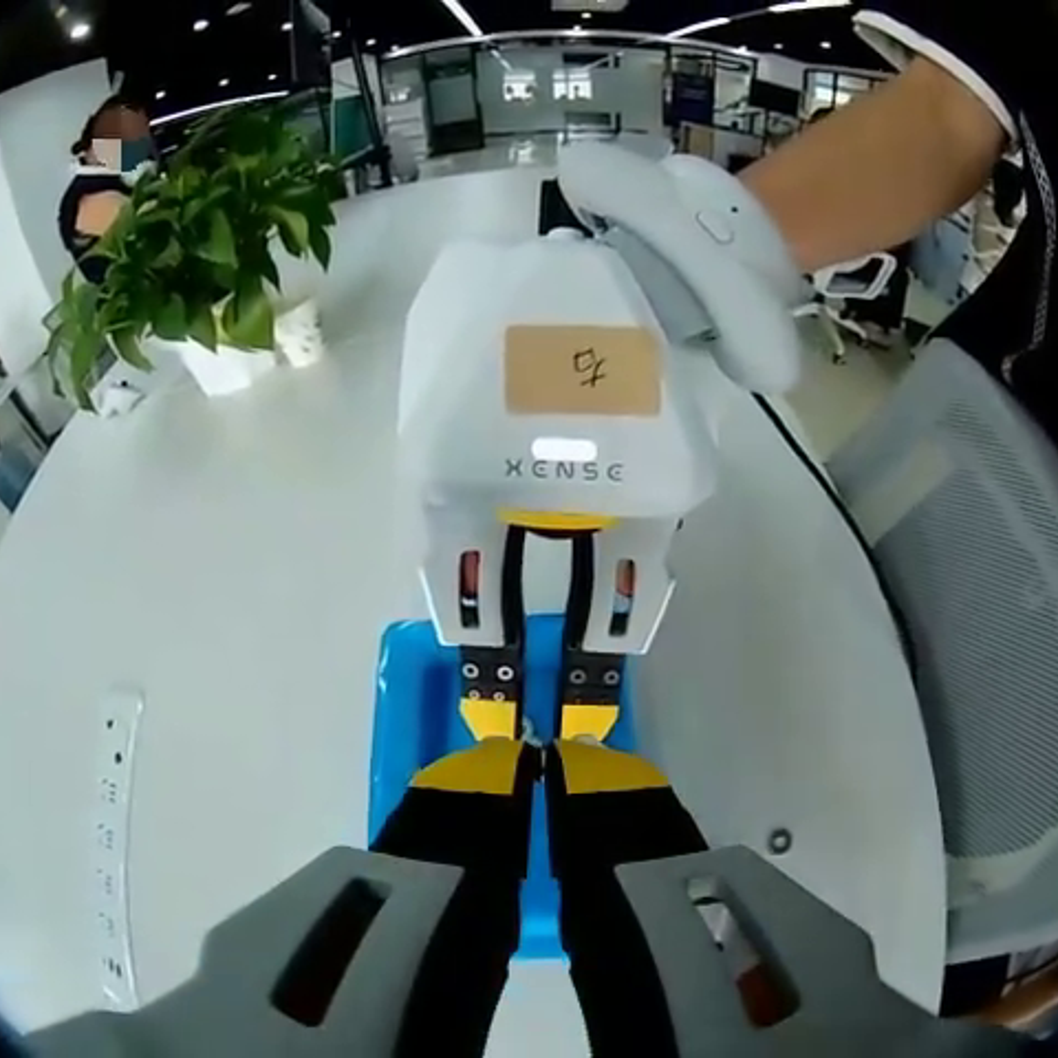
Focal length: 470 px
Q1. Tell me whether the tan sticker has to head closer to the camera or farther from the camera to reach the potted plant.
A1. farther

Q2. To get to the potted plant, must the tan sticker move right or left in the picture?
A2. left

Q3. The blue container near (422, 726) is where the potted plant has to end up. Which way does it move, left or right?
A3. right

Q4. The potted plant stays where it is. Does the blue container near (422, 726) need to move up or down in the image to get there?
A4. up

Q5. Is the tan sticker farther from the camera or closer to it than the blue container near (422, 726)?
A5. closer

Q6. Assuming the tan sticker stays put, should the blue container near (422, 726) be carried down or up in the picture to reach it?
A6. up

